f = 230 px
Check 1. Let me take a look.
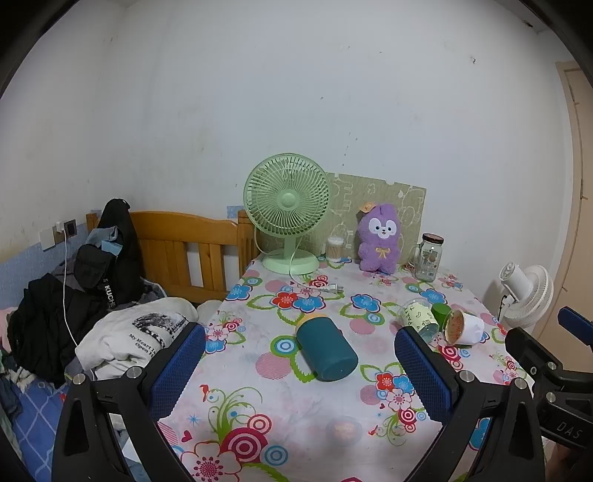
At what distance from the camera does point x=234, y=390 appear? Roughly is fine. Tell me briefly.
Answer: Measured from the camera, point x=234, y=390 is 0.28 m away.
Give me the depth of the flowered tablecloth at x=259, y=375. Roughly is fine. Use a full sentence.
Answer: From where the picture was taken, the flowered tablecloth at x=259, y=375 is about 0.31 m away.
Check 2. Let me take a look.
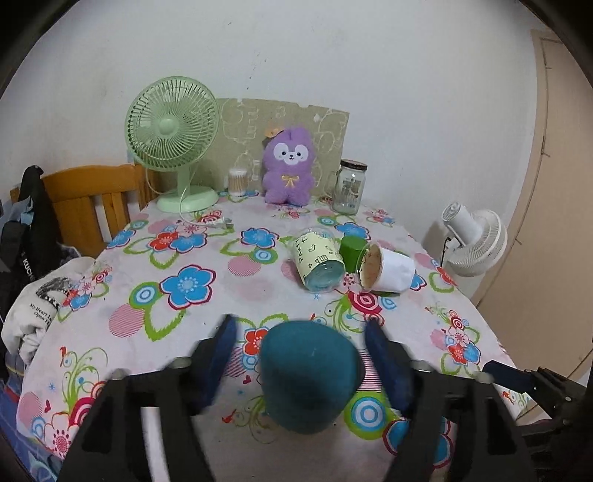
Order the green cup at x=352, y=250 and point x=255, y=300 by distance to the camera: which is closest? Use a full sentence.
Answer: The nearer to the camera, of the green cup at x=352, y=250 and point x=255, y=300, is point x=255, y=300.
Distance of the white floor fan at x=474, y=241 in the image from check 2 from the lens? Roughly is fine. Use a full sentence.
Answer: The white floor fan at x=474, y=241 in the image from check 2 has a depth from the camera of 0.65 m.
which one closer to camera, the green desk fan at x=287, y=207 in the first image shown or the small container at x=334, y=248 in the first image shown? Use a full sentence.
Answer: Checking the green desk fan at x=287, y=207 in the first image shown against the small container at x=334, y=248 in the first image shown, the one with less depth is the green desk fan.
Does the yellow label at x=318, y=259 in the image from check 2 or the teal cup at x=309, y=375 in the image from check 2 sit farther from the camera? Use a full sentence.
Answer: From the camera's viewpoint, the farther of the yellow label at x=318, y=259 in the image from check 2 and the teal cup at x=309, y=375 in the image from check 2 is the yellow label.
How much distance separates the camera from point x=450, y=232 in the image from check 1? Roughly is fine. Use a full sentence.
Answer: The camera depth at point x=450, y=232 in the image from check 1 is 0.72 m.
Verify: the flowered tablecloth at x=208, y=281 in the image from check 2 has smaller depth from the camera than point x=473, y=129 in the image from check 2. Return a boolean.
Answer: true
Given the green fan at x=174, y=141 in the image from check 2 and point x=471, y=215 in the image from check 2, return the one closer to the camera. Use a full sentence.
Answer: Between the green fan at x=174, y=141 in the image from check 2 and point x=471, y=215 in the image from check 2, the one more in the foreground is the green fan at x=174, y=141 in the image from check 2.
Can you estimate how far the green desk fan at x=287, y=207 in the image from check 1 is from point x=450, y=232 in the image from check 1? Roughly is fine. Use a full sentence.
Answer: The vector from point x=450, y=232 in the image from check 1 to the green desk fan at x=287, y=207 in the image from check 1 has a length of 0.63 m.
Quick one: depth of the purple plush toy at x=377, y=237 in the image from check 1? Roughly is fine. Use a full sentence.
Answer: The range from the camera to the purple plush toy at x=377, y=237 in the image from check 1 is 0.67 m.
